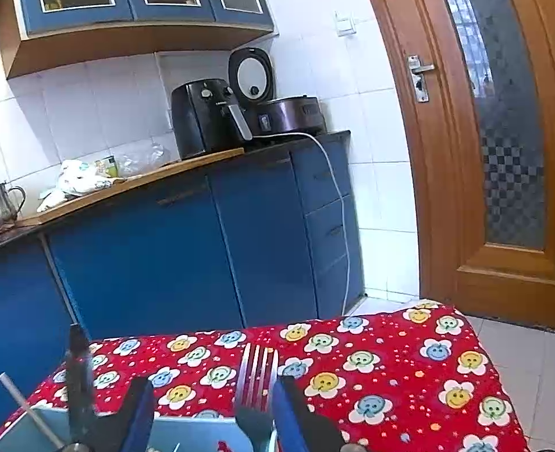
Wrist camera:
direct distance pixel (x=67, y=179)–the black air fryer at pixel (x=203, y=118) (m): 0.56
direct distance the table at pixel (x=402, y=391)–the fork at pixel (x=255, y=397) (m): 0.20
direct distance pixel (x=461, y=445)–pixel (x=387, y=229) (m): 1.35
